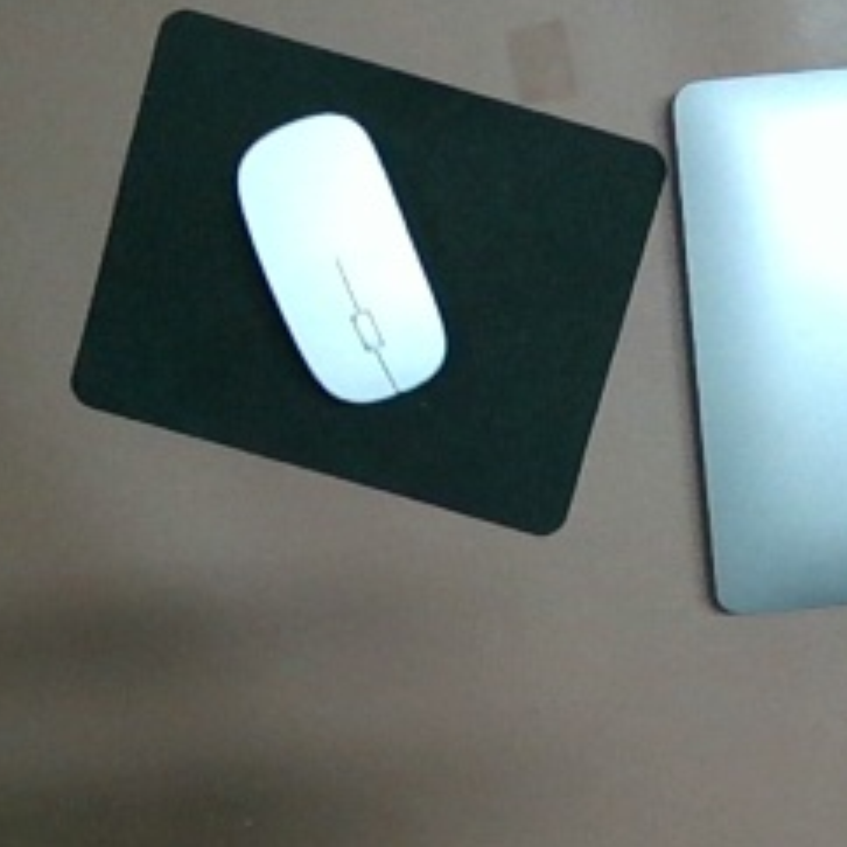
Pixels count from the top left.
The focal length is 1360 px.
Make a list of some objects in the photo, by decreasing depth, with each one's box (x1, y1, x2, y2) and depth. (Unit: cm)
- black mouse pad: [74, 10, 665, 532], 53.5 cm
- white computer mouse: [234, 112, 448, 402], 51.2 cm

